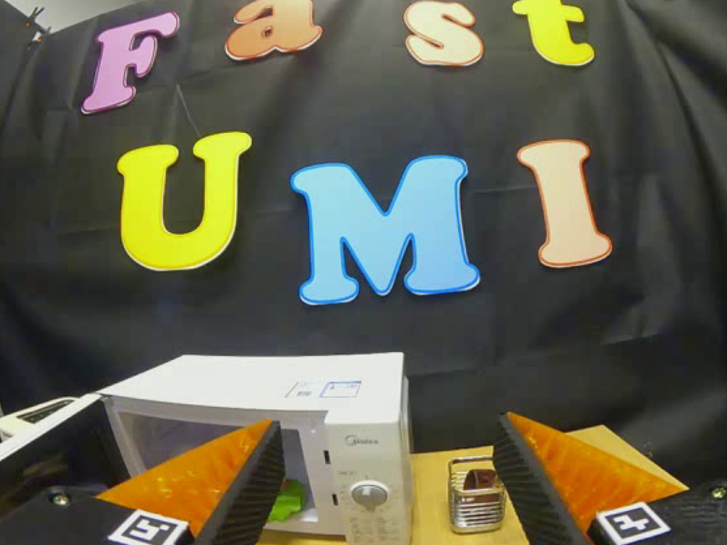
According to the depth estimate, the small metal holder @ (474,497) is 454 mm from the camera.
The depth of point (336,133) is 816 mm.
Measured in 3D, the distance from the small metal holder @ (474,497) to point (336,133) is 771 mm.
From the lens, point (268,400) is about 474 mm away.
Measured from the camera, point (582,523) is 74 mm away.
